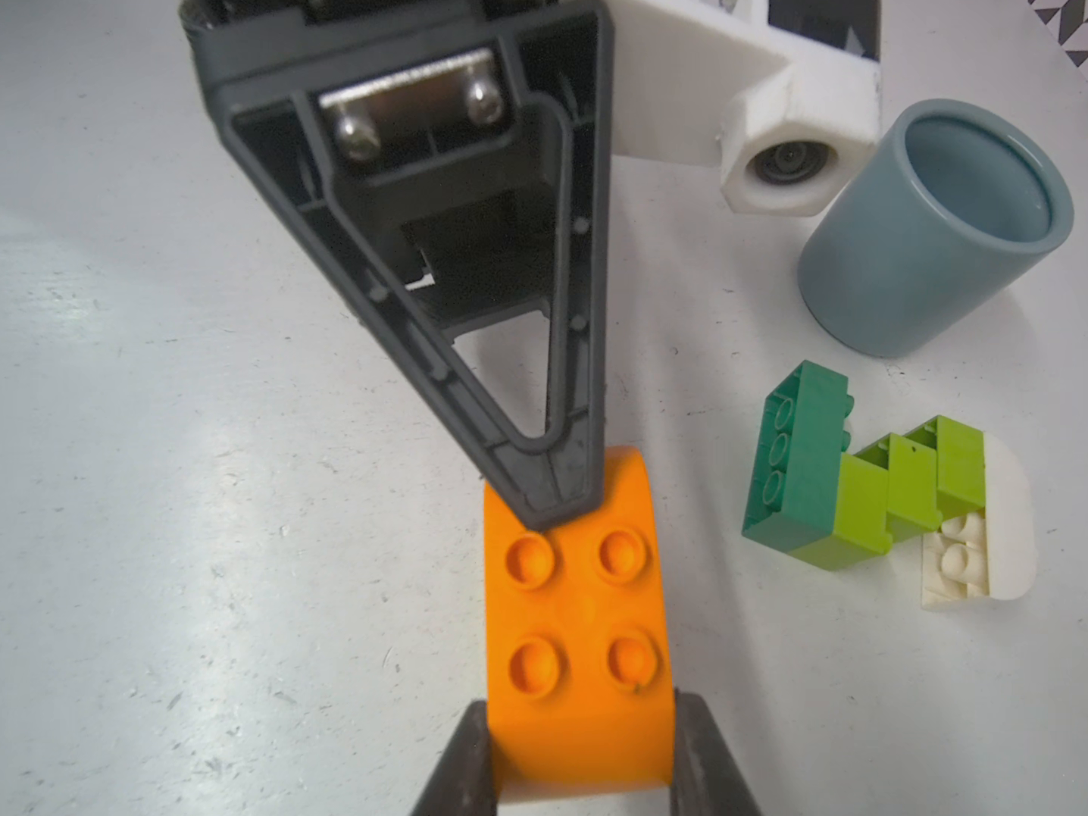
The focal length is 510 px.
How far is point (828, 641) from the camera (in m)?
0.192
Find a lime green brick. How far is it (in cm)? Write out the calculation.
Location: (860, 537)
Opposite edges: (828, 569), (883, 470)
Size in pixels = sqrt((883 - 828)^2 + (569 - 470)^2) = 113 px
Real size: about 4.0 cm
Distance = focal length * real size / size in pixels = 510 * 4.0 / 113 = 18.1 cm
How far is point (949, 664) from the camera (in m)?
0.197
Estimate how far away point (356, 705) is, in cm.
16.0
